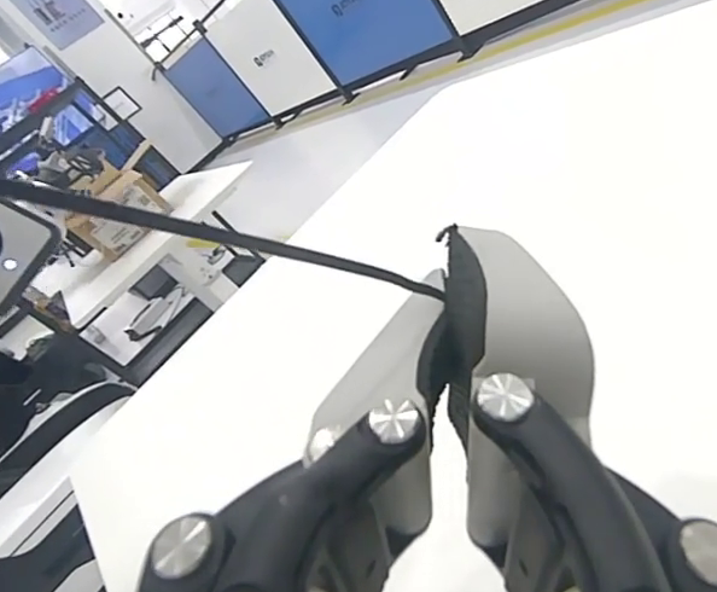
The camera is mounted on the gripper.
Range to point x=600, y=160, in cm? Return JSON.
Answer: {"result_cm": 33.2}
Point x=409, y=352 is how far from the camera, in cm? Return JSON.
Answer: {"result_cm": 10.4}
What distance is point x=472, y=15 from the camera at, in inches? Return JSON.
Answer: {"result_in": 107.4}
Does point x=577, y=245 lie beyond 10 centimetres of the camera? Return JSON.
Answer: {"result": true}
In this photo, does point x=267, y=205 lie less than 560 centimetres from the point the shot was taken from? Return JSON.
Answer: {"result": true}
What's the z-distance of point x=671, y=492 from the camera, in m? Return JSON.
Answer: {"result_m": 0.167}
